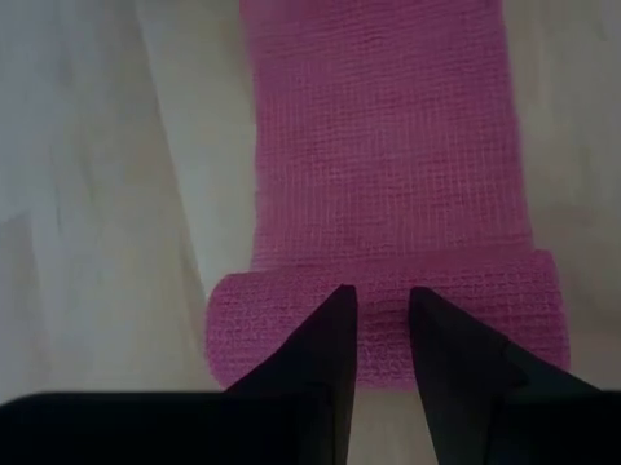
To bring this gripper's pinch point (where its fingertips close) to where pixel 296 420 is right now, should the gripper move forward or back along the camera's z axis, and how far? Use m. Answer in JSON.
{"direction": "back", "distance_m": 0.070}

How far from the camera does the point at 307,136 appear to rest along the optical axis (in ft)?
0.539

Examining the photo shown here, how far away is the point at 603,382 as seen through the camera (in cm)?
12.0

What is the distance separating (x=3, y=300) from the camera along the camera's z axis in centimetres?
21.6

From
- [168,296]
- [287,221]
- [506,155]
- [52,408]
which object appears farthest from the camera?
[168,296]

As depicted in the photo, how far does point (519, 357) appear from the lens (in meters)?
0.066

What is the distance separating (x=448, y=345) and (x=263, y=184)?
0.365ft

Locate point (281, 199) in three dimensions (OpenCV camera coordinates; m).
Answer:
(-0.011, -0.013, 0.164)

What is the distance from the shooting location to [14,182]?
0.224m

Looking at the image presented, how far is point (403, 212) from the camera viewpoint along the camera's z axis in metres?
0.146

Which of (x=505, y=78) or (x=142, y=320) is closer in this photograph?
(x=505, y=78)

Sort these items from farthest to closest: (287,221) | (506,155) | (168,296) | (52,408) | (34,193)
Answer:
(34,193) > (168,296) > (287,221) > (506,155) > (52,408)

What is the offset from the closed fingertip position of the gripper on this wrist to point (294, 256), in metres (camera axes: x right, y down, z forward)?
(-0.025, -0.011, 0.048)

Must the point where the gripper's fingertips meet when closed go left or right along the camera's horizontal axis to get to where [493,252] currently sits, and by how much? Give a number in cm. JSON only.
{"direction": "right", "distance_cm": 3.9}

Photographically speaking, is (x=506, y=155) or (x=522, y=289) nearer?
(x=522, y=289)

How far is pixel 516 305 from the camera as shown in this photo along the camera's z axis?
0.360 feet

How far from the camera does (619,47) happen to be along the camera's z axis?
0.429 feet

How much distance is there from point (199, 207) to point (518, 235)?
0.412ft

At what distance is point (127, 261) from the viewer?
192 mm

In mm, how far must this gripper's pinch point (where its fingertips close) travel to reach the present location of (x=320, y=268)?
42

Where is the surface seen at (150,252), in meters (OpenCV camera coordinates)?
(-0.069, 0.009, 0.188)

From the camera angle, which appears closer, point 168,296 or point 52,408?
point 52,408

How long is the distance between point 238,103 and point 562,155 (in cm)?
12.8

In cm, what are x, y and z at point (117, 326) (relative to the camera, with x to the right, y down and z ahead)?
(-8.4, 4.1, 18.9)

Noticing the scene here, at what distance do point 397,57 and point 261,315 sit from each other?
106 mm

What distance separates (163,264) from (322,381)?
0.140 metres

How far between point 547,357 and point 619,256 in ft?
0.153
